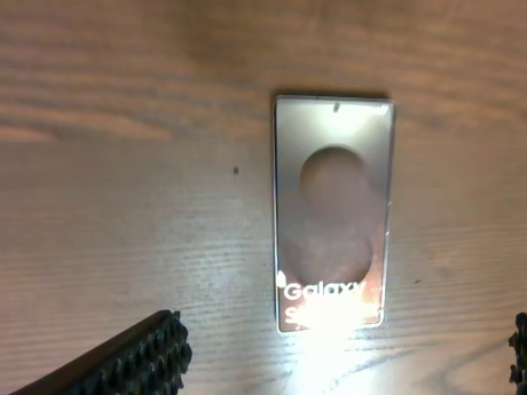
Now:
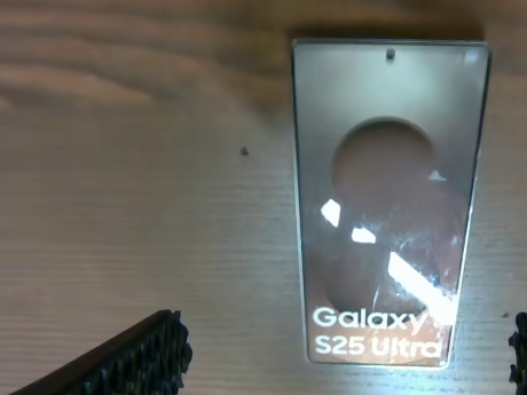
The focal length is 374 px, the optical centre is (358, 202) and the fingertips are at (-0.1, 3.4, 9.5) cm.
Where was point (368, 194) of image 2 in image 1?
[324, 197]
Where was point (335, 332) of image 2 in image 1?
[300, 303]
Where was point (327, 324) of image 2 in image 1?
[294, 297]
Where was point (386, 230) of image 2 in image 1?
[337, 222]
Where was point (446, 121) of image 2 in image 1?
[371, 147]
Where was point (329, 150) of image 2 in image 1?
[297, 167]
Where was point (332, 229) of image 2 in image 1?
[299, 223]
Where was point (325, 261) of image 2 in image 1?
[294, 248]
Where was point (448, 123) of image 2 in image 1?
[372, 148]
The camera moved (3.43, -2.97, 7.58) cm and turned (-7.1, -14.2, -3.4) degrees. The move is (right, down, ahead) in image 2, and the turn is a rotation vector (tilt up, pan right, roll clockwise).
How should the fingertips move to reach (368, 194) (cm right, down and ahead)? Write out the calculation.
Match in image 1: (324, 197)
Lens distortion: small
Corrected for the turn = (324, 197) rotated by (7.1, 14.2, 3.4) degrees = (419, 151)
Disparity in x = 419 - 368 = 51 px
Pixels from centre = 419 - 358 = 61 px
Depth = (focal length * move right - pixels from centre * move ahead) / disparity = (374 * 3.43 - 61 * 7.58) / 51 = (1282.82 - 462.38) / 51 = 820.44 / 51 = 16.1 cm
Right of the camera = (x - centre x) * depth / focal length = (368 - 358) * 16.1 / 374 = 0.4 cm
Down from the camera = (y - centre y) * depth / focal length = (194 - 202) * 16.1 / 374 = -0.3 cm
From the fingertips = (right, down, depth) - fingertips = (0.4, -0.3, 16.1) - (-0.1, 3.4, 9.5) = (0.5, -3.7, 6.6) cm
Between the fingers? no
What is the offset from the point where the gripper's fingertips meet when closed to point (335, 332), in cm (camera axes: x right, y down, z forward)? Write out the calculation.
Match in image 1: (300, 303)
Lens distortion: small
Corrected for the turn = (300, 303) rotated by (7.1, 14.2, 3.4) degrees = (389, 253)
Disparity in y = 253 - 332 = -79 px
Pixels from centre = 253 - 202 = 51 px
Depth = (focal length * move down - pixels from centre * move ahead) / disparity = (374 * (-2.97) - 51 * 7.58) / (-79) = (-1110.78 - 386.58) / (-79) = -1497.36 / (-79) = 19.0 cm
Right of the camera = (x - centre x) * depth / focal length = (335 - 358) * 19.0 / 374 = -1.2 cm
Down from the camera = (y - centre y) * depth / focal length = (332 - 202) * 19.0 / 374 = 6.6 cm
From the fingertips = (right, down, depth) - fingertips = (-1.2, 6.6, 19.0) - (-0.1, 3.4, 9.5) = (-1.1, 3.2, 9.5) cm
Between the fingers? no
